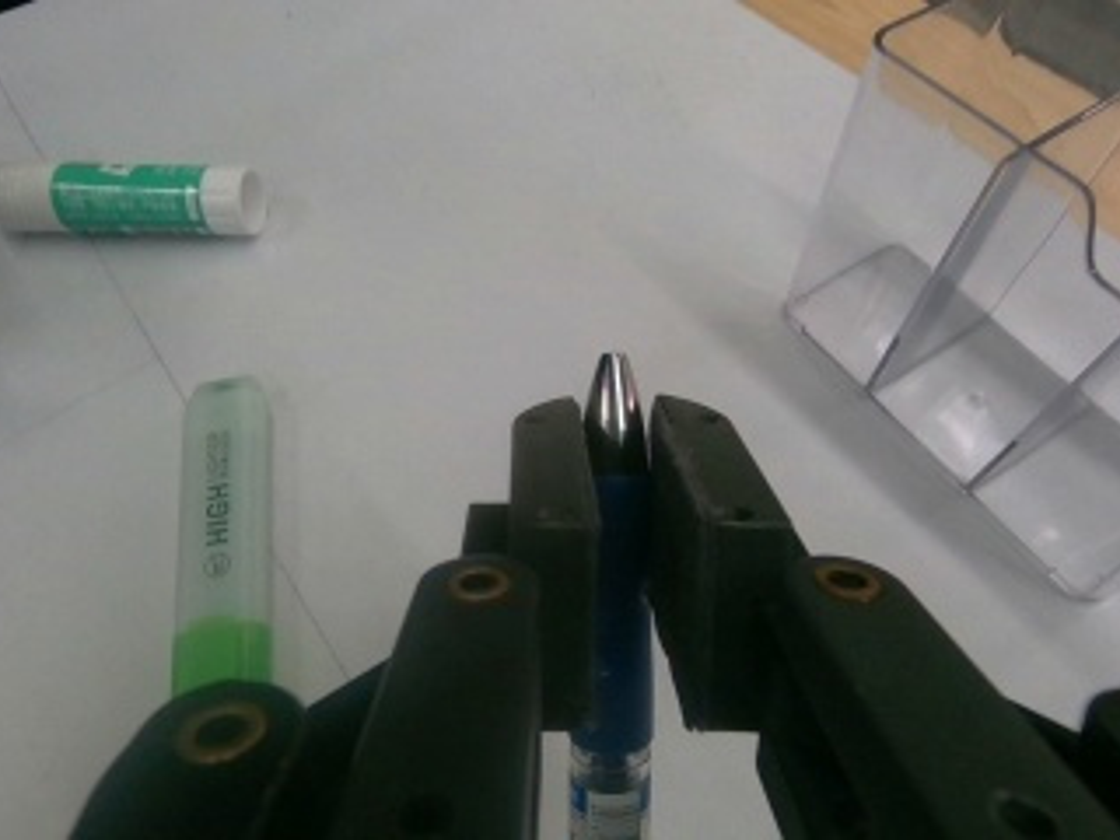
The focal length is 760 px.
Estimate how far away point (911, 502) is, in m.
0.23
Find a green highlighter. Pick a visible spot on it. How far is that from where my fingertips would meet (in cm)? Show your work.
Where the fingertips would meet: at (608, 463), depth ≈ 11.2 cm
Green highlighter: at (222, 638), depth ≈ 19.7 cm
Ahead = object depth - fingertip depth = 19.7 - 11.2 = 8.5 cm
Right of the fingertips ≈ -9.3 cm
Down from the fingertips ≈ 5.1 cm
Total distance = sqrt(ahead^2 + right^2 + down^2) = sqrt(8.5^2 + (-9.3)^2 + 5.1^2) = 13.6 cm
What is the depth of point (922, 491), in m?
0.23
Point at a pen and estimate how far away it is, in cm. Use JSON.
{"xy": [614, 460], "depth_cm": 9.8}
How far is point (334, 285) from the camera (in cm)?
27.5
